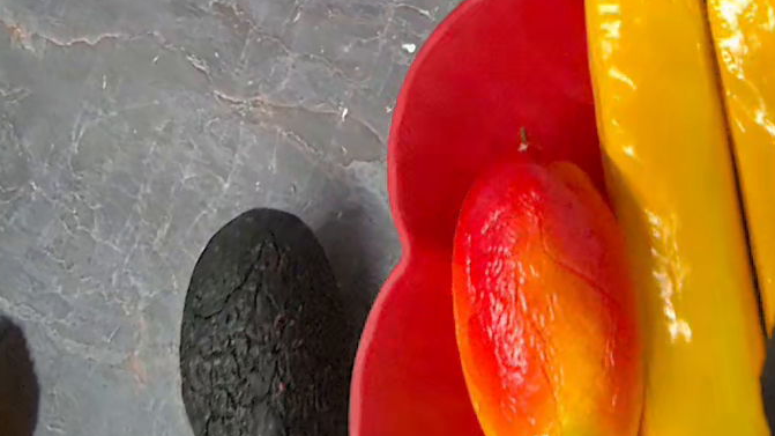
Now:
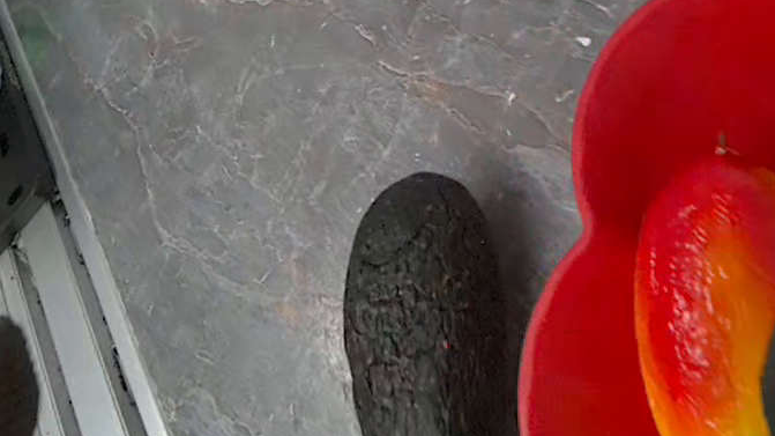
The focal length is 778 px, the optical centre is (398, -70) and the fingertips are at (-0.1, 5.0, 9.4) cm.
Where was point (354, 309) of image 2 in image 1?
[188, 366]
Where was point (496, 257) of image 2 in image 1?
[333, 282]
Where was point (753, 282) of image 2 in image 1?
[563, 276]
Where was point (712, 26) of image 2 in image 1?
[509, 28]
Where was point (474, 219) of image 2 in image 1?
[305, 250]
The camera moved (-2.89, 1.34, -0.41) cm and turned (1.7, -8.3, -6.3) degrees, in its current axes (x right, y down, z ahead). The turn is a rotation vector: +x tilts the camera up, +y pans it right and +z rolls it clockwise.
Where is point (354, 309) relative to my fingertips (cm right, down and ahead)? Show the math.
Same point in image 1: (188, 366)
Lens distortion: small
Without the rotation = (188, 366) rotated by (-1.7, 8.3, 6.3) degrees = (256, 363)
Disparity in x = 256 - 354 = -98 px
Pixels from centre = 256 - 398 = -142 px
Depth = (focal length * move right - pixels from centre * move ahead) / disparity = (778 * (-2.89) - (-142) * (-0.41)) / (-98) = (-2248.42 - 58.22) / (-98) = -2306.64 / (-98) = 23.5 cm
Right of the camera: about -1.3 cm
Down from the camera: about 10.8 cm
Offset = (right, down, depth) - fingertips = (-1.3, 10.8, 23.5) - (-0.1, 5.0, 9.4) = (-1.2, 5.8, 14.1) cm
Between the fingers? no
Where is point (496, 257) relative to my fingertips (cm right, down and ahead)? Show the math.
Same point in image 1: (333, 282)
Lens distortion: small
Without the rotation = (333, 282) rotated by (-1.7, 8.3, 6.3) degrees = (406, 305)
Disparity in x = 406 - 496 = -90 px
Pixels from centre = 406 - 398 = 8 px
Depth = (focal length * move right - pixels from centre * move ahead) / disparity = (778 * (-2.89) - 8 * (-0.41)) / (-90) = (-2248.42 - (-3.28)) / (-90) = -2245.14 / (-90) = 24.9 cm
Right of the camera: about 3.2 cm
Down from the camera: about 9.8 cm
Offset = (right, down, depth) - fingertips = (3.2, 9.8, 24.9) - (-0.1, 5.0, 9.4) = (3.3, 4.8, 15.5) cm
Between the fingers? no
